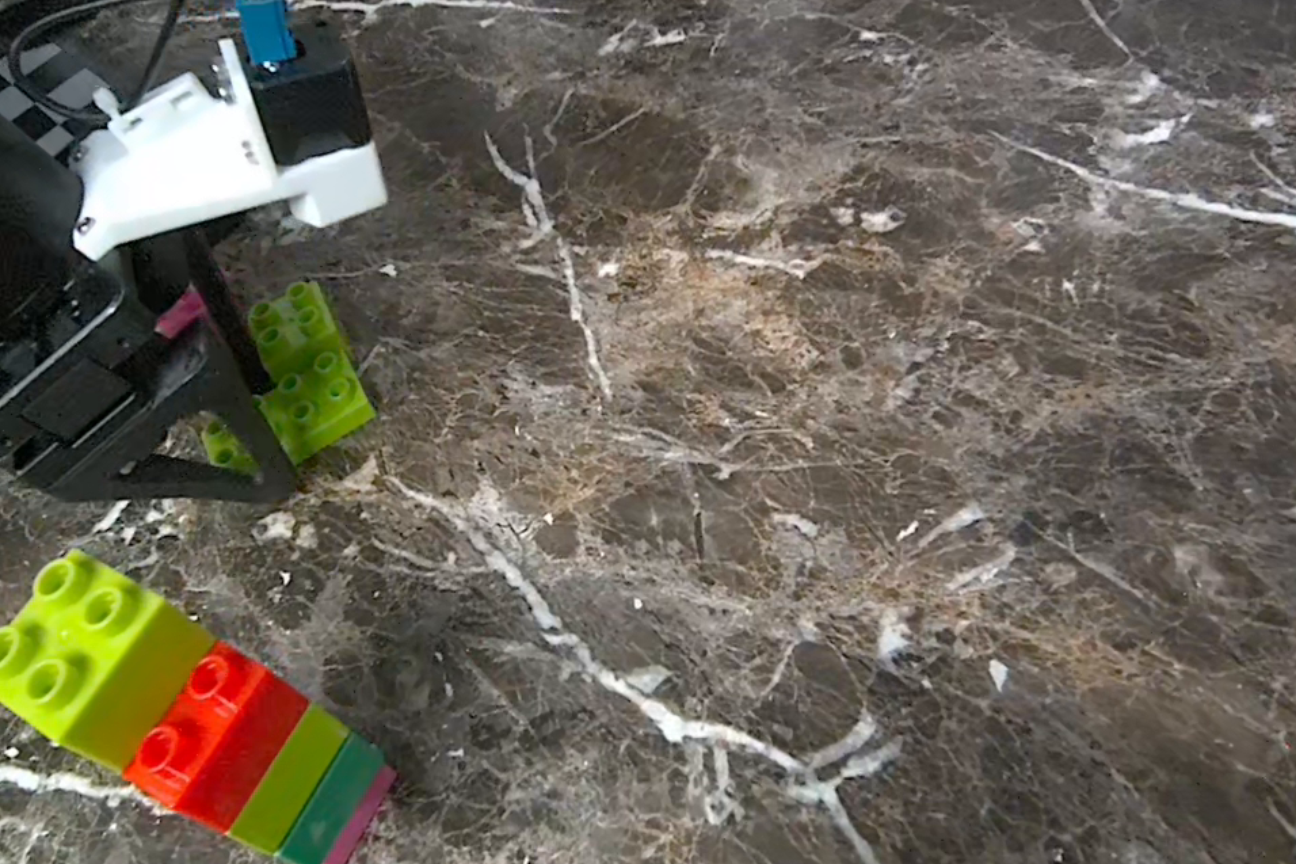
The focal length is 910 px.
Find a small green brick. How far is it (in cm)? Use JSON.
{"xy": [95, 655], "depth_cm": 18.5}
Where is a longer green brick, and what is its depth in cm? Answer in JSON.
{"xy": [358, 762], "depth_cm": 24.3}
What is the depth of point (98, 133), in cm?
28.8
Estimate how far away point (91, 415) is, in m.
0.268
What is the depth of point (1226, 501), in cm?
27.7
